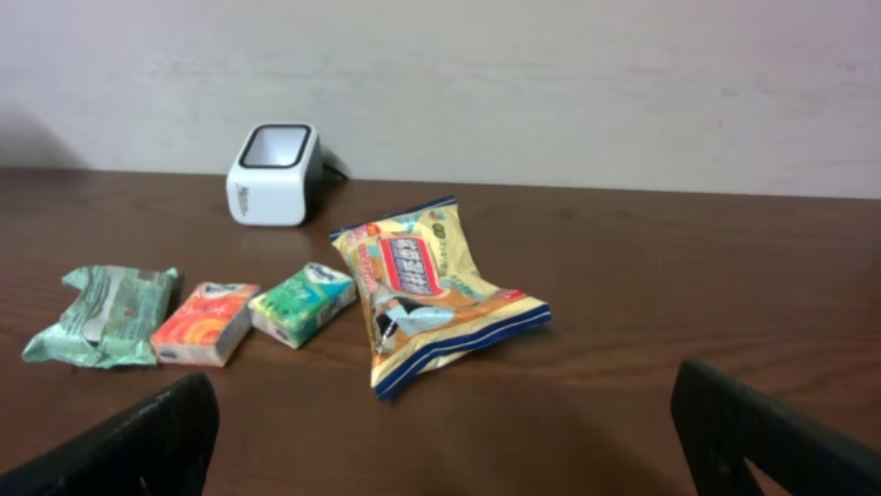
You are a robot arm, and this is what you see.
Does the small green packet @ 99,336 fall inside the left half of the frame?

yes

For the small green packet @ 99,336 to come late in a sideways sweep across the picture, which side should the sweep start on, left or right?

right

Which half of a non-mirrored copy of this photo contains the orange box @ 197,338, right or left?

left

